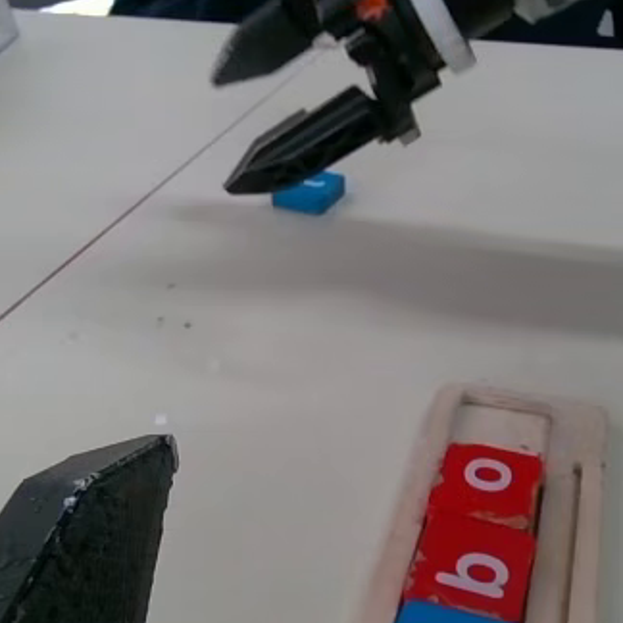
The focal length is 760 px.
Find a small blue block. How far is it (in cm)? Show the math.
Position in the image: (320, 199)
Edge pixels: (284, 209), (344, 183)
Size in pixels = sqrt((344 - 284)^2 + (209 - 183)^2) = 65 px
True size ≈ 3.4 cm
Distance = focal length * true size / size in pixels = 760 * 3.4 / 65 = 39.8 cm
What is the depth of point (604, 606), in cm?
20.4
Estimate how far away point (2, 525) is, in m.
0.070
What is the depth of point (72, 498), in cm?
7.3
